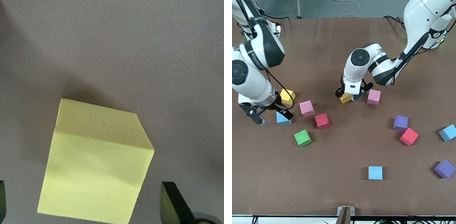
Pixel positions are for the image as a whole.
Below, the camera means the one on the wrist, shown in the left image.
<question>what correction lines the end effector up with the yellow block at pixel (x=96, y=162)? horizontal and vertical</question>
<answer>Roughly 0.9 centimetres to the right and 2.5 centimetres up.</answer>
